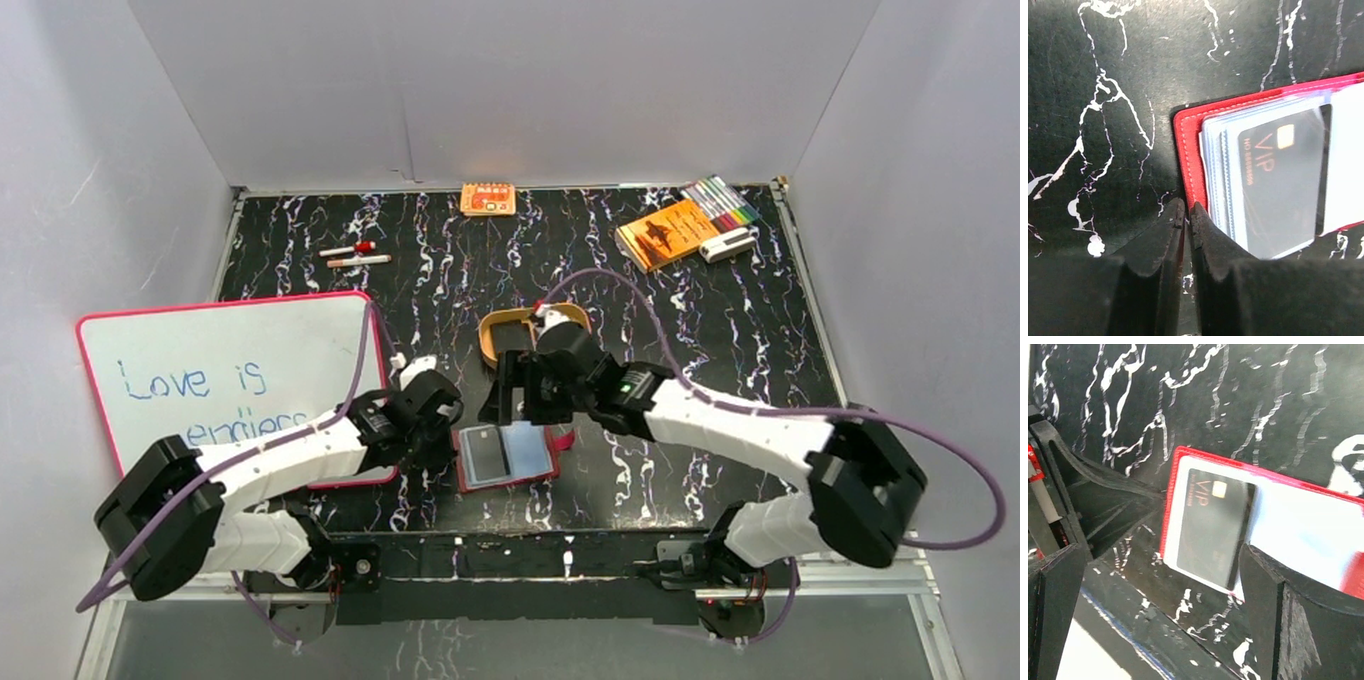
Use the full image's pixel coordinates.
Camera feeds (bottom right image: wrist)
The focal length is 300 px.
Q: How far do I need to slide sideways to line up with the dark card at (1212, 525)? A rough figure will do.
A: About 4 cm right, I think.
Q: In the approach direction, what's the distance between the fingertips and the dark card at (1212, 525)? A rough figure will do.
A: Looks like 6 cm.
